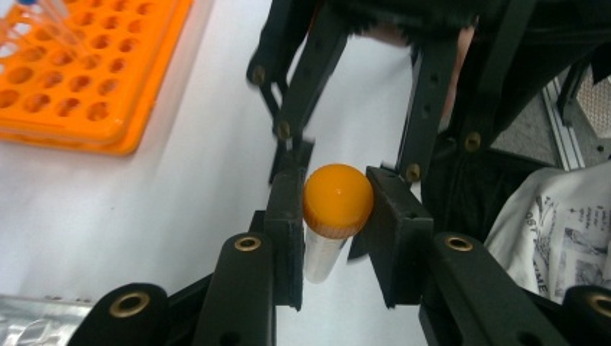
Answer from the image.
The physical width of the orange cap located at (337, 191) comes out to 0.8 inches.
